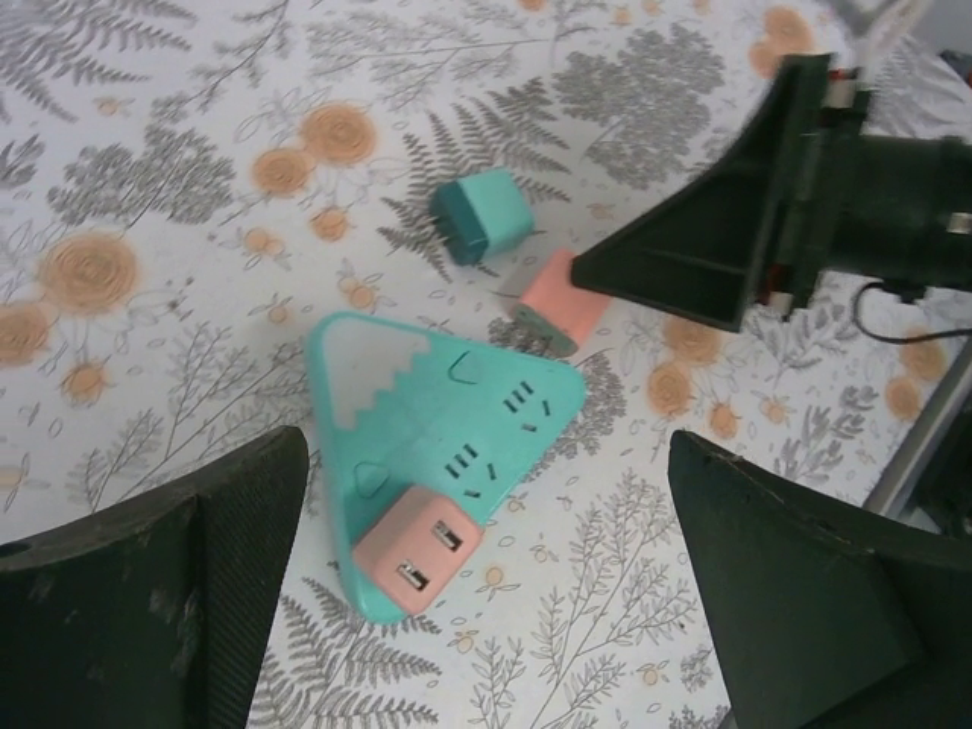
> After rotating the image 180 degrees, would the pink plug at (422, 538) be shown lower than the teal socket block at (480, 211)?
No.
> Would an on-camera flash light the teal socket block at (480, 211) less strongly than the pink plug?
Yes.
